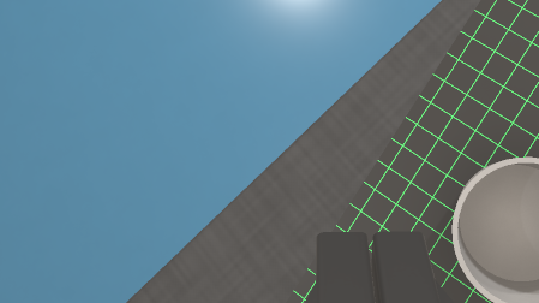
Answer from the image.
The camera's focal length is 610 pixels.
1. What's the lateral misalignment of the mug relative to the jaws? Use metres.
0.130 right
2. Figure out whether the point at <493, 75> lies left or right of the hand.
right
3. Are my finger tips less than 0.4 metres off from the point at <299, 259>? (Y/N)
Y.
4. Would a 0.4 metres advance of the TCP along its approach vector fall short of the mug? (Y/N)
N.
